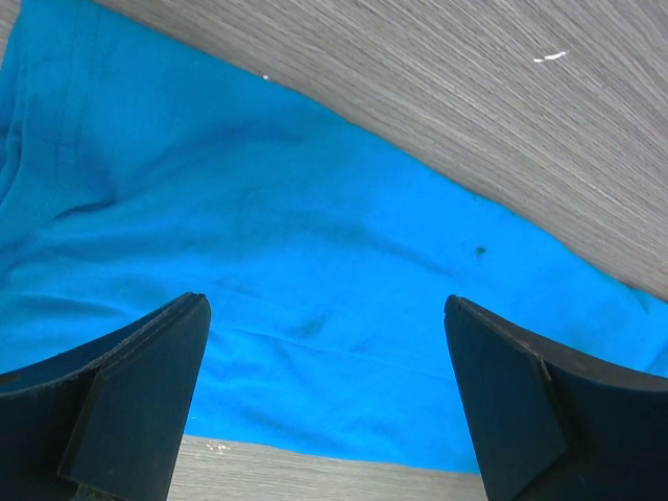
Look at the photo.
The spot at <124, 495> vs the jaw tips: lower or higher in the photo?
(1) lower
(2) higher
(1) lower
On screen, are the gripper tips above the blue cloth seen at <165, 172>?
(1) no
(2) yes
(1) no
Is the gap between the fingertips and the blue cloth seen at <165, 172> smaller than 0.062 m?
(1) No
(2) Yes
(1) No
